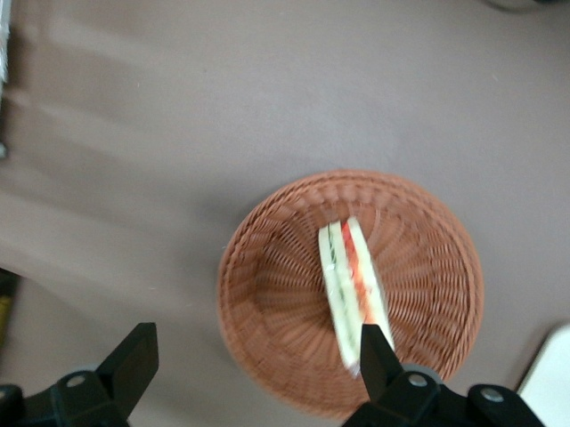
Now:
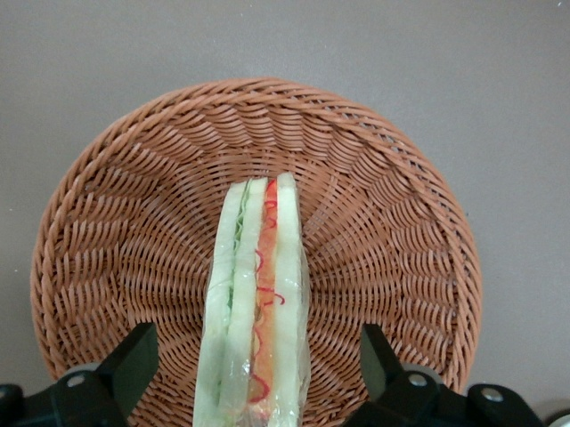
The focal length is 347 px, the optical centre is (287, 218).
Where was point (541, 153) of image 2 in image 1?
[503, 170]
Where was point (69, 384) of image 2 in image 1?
on the gripper
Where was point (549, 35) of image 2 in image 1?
[492, 100]
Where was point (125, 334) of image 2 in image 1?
[266, 330]
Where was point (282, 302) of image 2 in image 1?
[370, 292]
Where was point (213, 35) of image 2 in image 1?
[287, 140]
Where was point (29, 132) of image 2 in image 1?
[186, 219]
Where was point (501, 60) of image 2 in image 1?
[466, 120]
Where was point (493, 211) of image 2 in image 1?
[481, 211]
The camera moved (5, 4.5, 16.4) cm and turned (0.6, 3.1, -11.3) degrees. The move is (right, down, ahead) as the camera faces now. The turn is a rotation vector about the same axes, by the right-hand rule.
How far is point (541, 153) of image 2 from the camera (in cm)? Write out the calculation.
Same point in image 1: (503, 170)
Lens distortion: small
With the camera's turn undone = (503, 170) rotated by (-0.6, -3.1, 11.3) degrees = (482, 215)
Shift in y = 215 - 153 = 62 px
Pixels from centre = 215 - 218 = -3 px
Depth = (focal length × move down - pixels from centre × move ahead) / shift = (347 × 4.5 - (-3) × 16.4) / 62 = (1561.5 - (-49.2)) / 62 = 1610.7 / 62 = 26.0 cm
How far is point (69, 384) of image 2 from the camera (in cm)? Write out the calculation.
Same point in image 1: it moves with the camera, so can't triangulate
Depth by eye ≈ 10.1 cm
